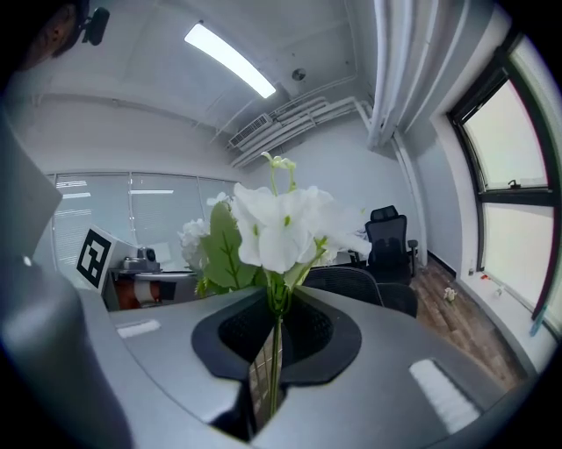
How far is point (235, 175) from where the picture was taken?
110.15 inches

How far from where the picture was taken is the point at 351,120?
1.878 meters

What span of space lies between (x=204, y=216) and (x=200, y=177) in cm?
70.0

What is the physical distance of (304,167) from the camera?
7.945 ft

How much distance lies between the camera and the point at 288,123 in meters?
1.985

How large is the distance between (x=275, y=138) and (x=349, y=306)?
2677mm

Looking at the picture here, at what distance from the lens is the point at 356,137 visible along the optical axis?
1.893 m

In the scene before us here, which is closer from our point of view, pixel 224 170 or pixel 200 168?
pixel 200 168

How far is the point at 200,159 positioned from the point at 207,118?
750 millimetres

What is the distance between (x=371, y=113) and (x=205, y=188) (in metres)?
2.980

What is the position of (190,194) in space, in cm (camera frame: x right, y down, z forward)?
(-145.1, -39.5, 186.7)

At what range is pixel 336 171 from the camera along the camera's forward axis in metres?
2.133

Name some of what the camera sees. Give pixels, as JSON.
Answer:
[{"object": "blooms", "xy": [281, 218]}]

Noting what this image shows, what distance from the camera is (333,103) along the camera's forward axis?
66.57 inches

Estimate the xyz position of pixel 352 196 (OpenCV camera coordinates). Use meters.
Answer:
(1.181, -0.366, 2.035)

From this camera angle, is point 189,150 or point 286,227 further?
point 189,150

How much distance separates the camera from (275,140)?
7.485ft

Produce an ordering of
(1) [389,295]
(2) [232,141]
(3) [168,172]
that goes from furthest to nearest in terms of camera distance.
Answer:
(2) [232,141], (3) [168,172], (1) [389,295]
